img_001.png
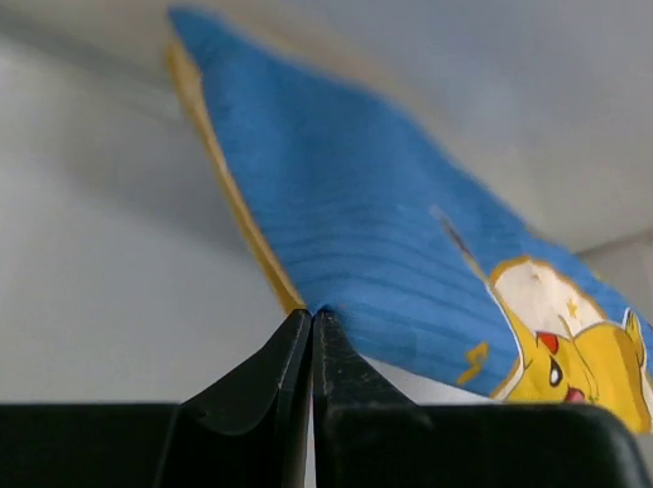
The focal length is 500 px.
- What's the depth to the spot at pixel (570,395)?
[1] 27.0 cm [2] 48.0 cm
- 1
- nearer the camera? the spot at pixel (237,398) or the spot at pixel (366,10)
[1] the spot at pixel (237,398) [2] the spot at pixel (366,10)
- 1
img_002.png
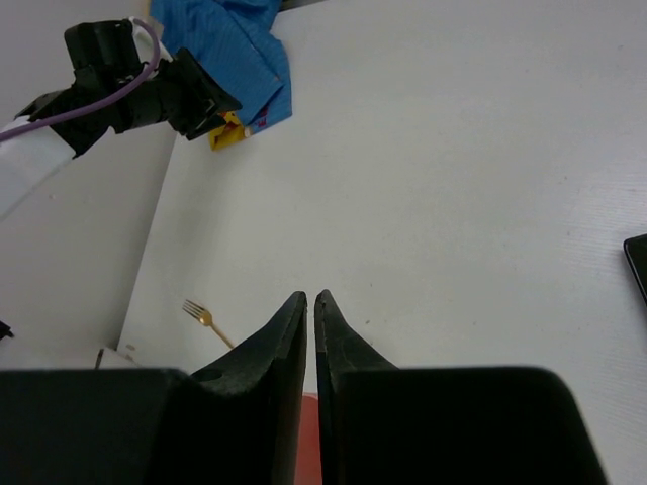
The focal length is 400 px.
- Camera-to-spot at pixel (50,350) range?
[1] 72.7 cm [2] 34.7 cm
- 1
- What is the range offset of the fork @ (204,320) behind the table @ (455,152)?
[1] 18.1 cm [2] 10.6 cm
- 1
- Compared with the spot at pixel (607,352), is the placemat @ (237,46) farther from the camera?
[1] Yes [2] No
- 1
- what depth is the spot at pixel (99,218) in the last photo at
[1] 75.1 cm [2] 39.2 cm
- 1
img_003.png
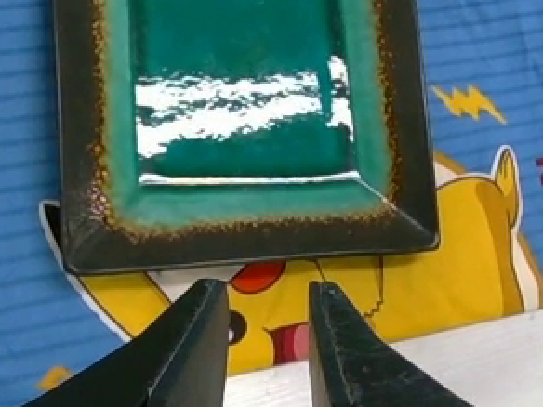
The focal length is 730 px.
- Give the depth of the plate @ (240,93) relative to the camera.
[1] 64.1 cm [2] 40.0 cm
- 2
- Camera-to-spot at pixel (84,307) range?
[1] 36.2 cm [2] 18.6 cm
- 1
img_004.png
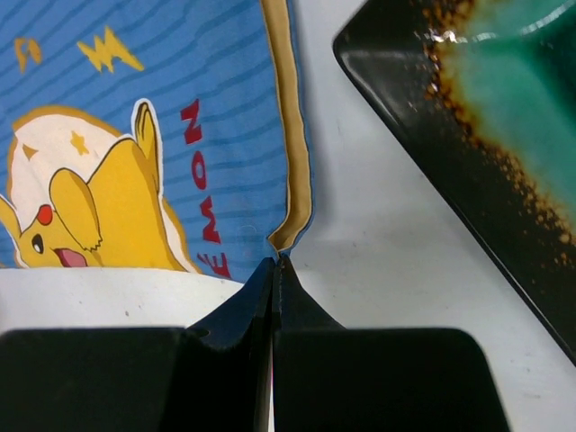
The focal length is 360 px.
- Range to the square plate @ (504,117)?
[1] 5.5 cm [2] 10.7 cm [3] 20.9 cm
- 2
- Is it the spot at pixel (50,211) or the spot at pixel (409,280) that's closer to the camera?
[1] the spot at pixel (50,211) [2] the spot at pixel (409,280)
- 2
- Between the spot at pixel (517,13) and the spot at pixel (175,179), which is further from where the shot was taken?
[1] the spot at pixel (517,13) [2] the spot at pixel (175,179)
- 2
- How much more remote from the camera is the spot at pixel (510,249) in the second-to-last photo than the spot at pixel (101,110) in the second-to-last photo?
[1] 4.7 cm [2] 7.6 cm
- 2
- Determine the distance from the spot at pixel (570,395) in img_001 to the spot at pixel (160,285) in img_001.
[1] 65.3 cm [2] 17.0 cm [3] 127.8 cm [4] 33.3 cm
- 4
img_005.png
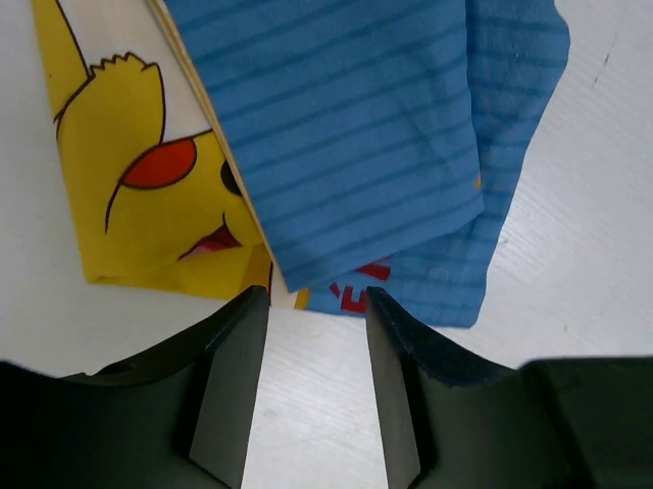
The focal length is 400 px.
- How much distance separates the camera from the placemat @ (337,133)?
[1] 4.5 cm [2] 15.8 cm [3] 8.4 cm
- 2
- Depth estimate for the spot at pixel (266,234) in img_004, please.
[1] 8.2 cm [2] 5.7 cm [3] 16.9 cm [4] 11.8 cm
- 3
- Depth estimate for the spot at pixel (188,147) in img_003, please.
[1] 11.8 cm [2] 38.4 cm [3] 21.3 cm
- 2
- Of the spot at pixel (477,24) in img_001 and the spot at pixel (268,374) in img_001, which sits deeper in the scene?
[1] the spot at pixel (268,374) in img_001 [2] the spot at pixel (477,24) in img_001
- 2
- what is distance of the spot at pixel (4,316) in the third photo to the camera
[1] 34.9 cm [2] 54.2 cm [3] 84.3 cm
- 1
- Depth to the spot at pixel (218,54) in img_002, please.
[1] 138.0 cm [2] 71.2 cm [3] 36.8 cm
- 2
